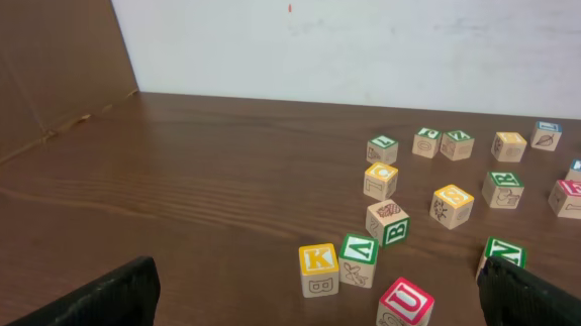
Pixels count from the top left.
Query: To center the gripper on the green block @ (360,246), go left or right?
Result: Right
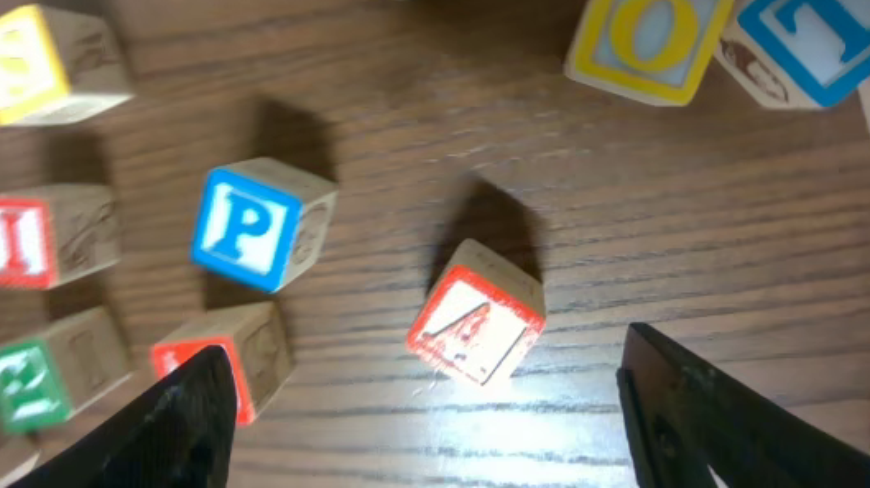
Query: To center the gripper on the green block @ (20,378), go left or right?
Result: Left
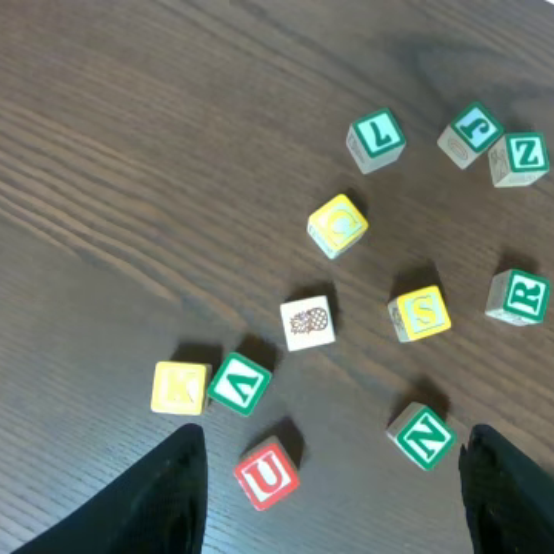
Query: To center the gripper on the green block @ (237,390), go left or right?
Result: Left
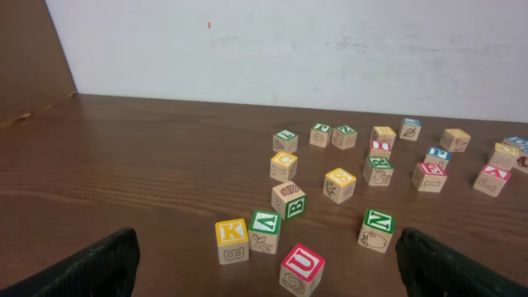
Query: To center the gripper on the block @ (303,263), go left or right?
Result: Right
